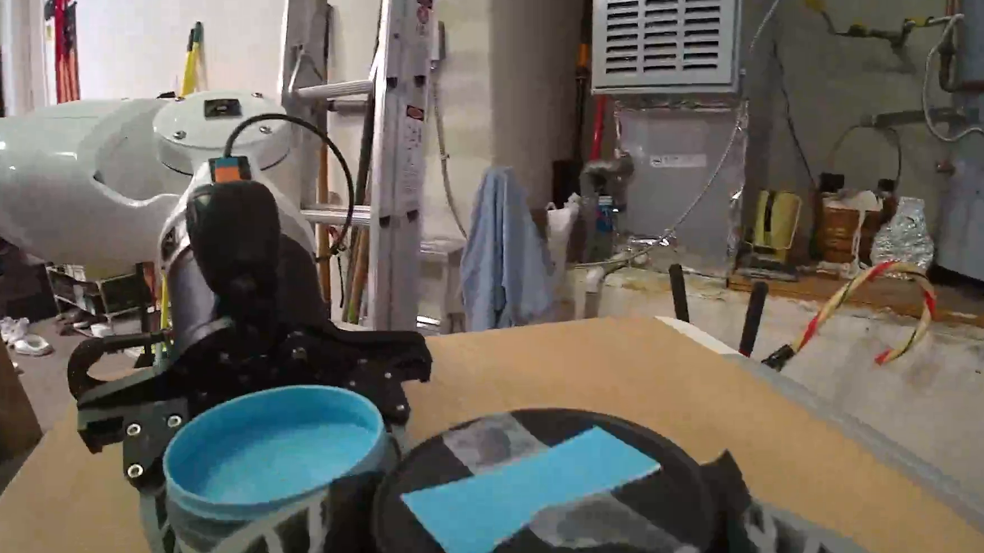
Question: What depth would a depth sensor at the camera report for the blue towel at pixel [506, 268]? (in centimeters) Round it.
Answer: 124 centimetres.

